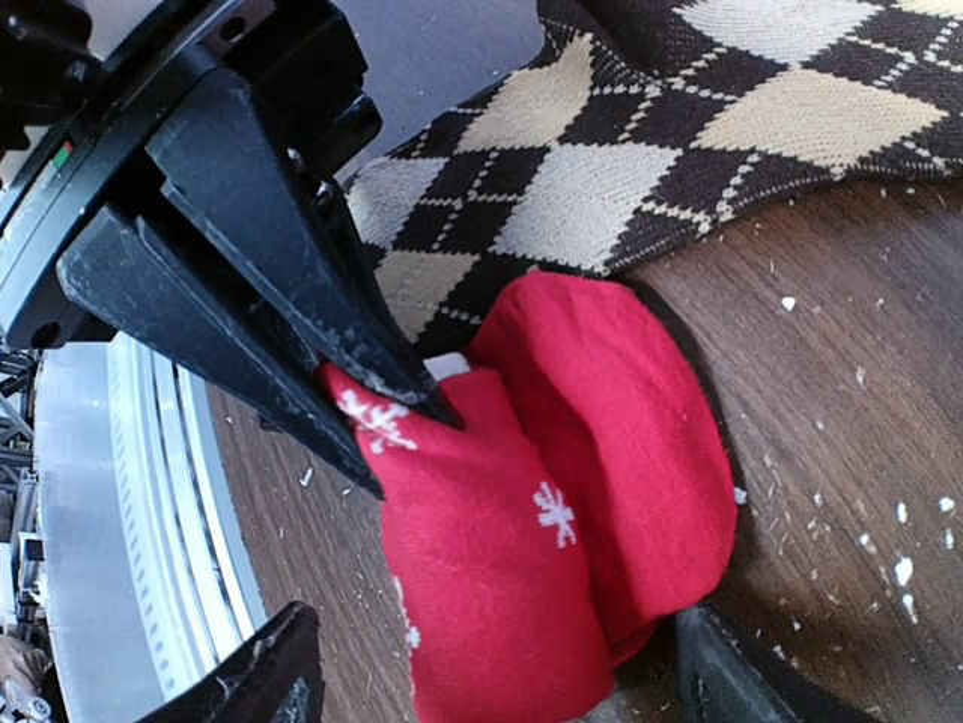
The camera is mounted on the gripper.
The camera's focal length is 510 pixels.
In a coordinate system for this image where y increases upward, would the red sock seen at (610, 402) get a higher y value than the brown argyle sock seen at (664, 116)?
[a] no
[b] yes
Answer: a
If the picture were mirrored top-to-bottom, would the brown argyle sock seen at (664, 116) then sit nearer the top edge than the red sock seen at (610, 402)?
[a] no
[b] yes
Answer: a
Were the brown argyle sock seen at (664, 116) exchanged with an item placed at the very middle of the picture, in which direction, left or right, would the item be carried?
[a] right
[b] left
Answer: a
